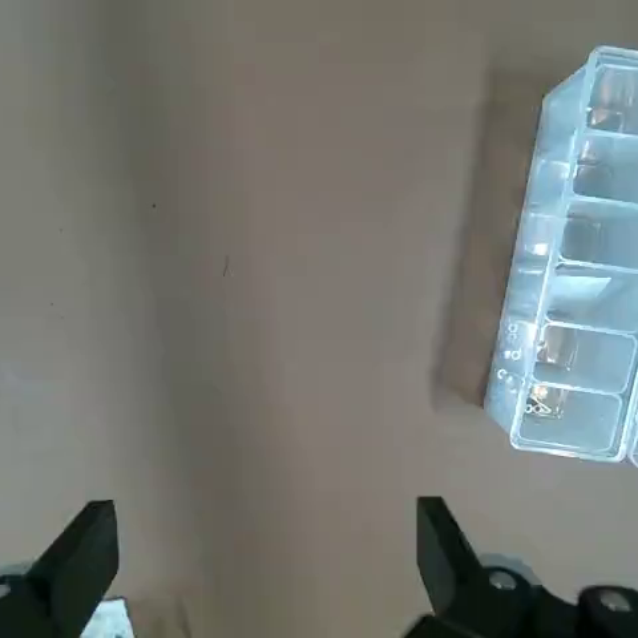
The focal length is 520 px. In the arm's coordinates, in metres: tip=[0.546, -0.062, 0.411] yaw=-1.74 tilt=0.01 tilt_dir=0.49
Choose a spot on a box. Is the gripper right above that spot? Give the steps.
Box: pixel (585, 332)
Going straight down, the gripper lands at: (295, 330)
Gap right in the image ~ 0.284 m
Gap up in the image ~ 0.003 m
Image right, in the arm's axes = (cos(yaw), sin(yaw)) = (cos(-1.74), sin(-1.74)) = (-0.168, -0.986)
Image up, in the arm's axes = (-sin(yaw), cos(yaw)) = (0.986, -0.168)
Move = gap right * image right + gap up * image up = 0.284 * (-0.168, -0.986) + 0.003 * (0.986, -0.168) = (-0.045, -0.281) m
New position = tip + move = (0.546, -0.062) + (-0.045, -0.281) = (0.501, -0.343) m
Distance to move = sqrt((-0.045)**2 + (-0.281)**2) = 0.285 m
Lined up (within 0.02 m)? 0.285 >= 0.02, so no
